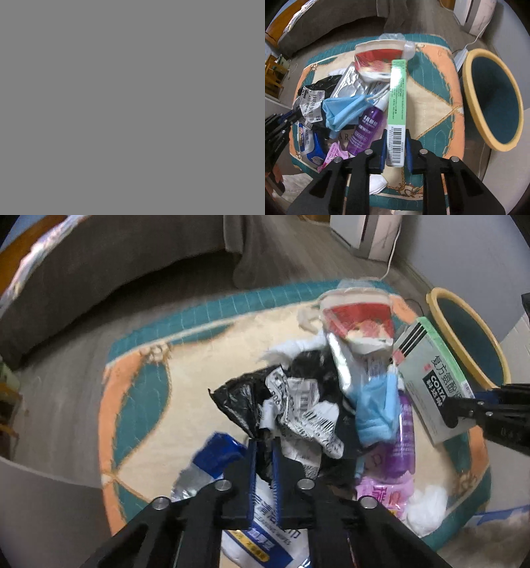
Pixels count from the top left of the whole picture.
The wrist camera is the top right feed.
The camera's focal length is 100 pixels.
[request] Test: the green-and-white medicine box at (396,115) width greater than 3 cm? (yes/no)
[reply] No
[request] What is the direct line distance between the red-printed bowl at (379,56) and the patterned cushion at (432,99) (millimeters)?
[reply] 121 mm or so.
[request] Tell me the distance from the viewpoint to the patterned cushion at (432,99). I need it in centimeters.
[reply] It's roughly 17.2 cm from the lens.
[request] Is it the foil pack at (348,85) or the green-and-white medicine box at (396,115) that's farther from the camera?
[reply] The foil pack sits farther back.
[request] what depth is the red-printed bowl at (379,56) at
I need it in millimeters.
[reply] Close to 160 mm.
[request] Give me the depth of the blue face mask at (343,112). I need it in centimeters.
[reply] 14.0 cm.
